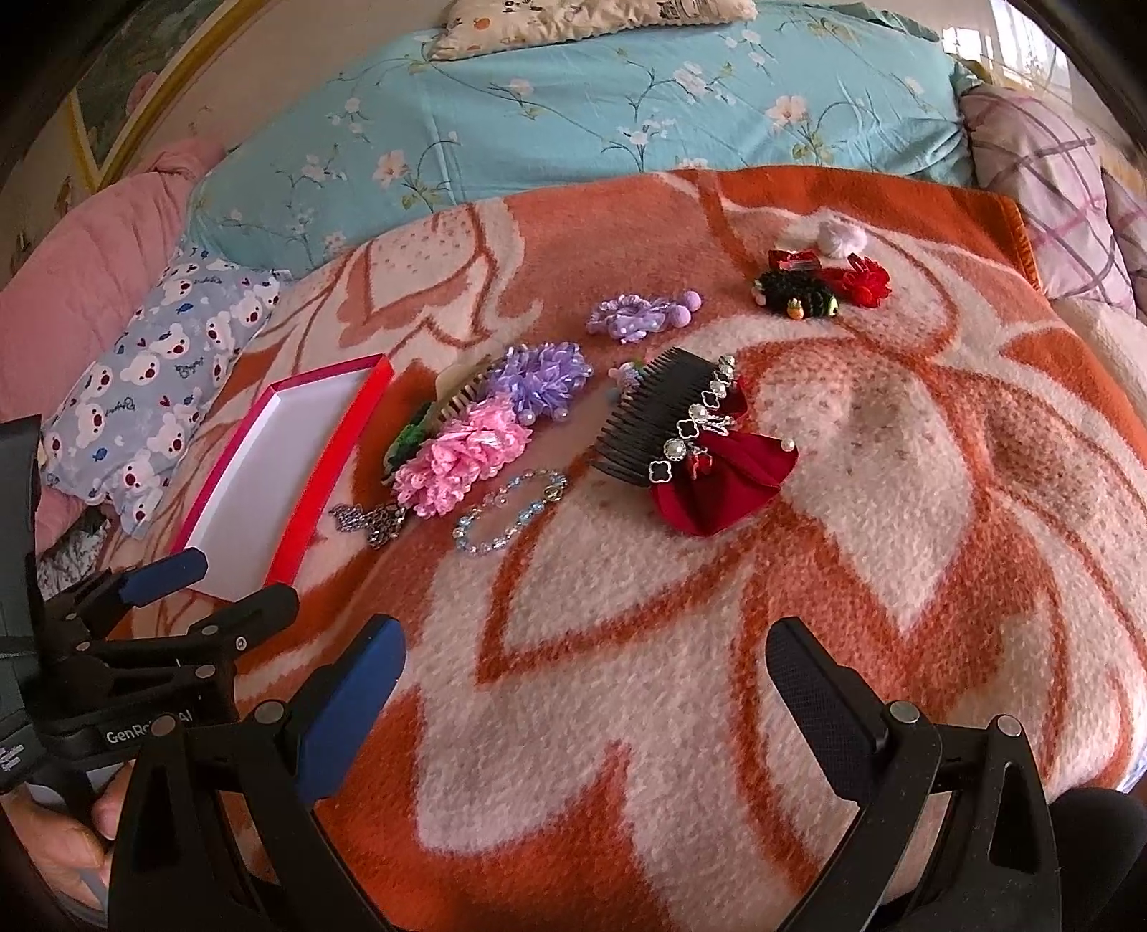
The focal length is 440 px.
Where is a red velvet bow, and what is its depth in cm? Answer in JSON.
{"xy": [722, 483], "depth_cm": 20.7}
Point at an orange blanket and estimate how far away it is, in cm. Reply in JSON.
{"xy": [587, 752], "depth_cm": 15.8}
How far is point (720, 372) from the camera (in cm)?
24.8
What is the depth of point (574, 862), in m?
0.133
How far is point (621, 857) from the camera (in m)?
0.129
